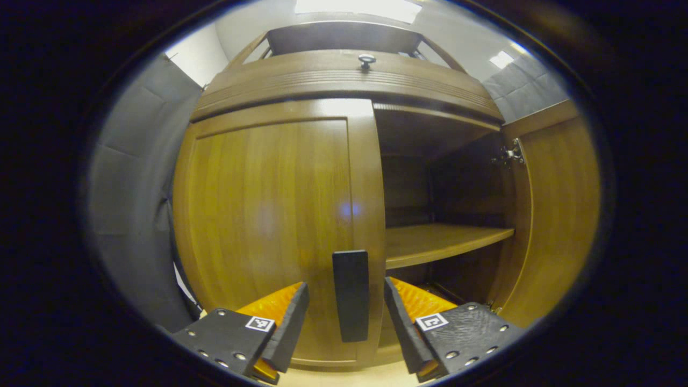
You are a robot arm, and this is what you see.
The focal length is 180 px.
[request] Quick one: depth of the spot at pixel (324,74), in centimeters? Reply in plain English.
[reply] The camera is 19.6 cm from the spot at pixel (324,74).
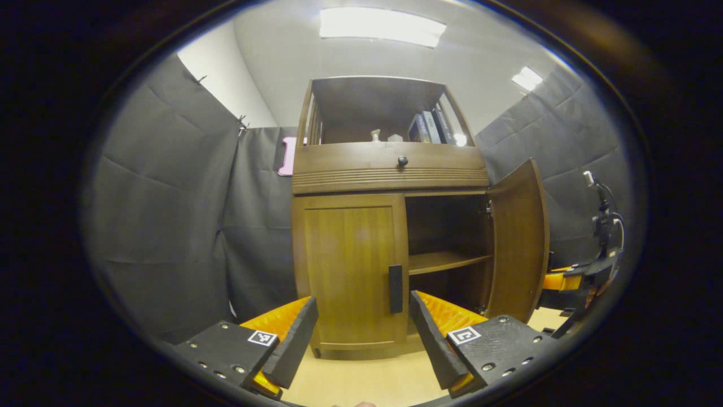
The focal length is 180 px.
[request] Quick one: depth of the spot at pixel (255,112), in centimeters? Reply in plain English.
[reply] The camera is 201.9 cm from the spot at pixel (255,112).
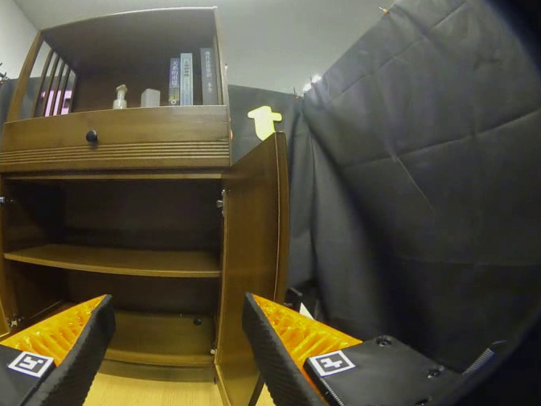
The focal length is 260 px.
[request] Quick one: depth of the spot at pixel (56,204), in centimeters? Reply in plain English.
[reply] The camera is 63.6 cm from the spot at pixel (56,204).
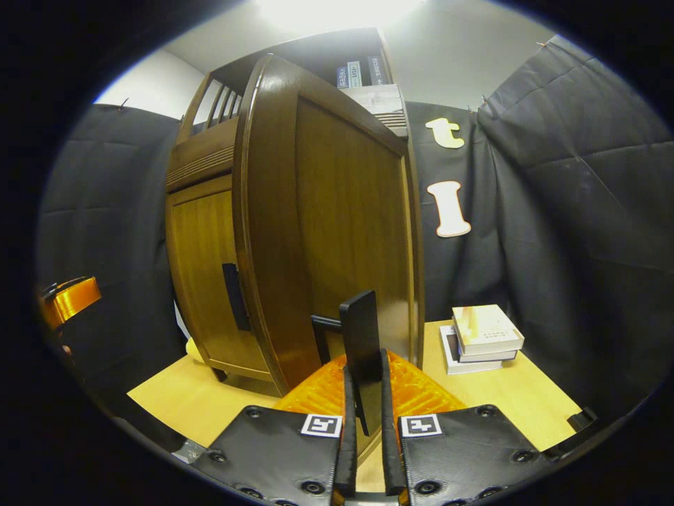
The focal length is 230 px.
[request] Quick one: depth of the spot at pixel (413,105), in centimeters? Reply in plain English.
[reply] The camera is 106.7 cm from the spot at pixel (413,105).
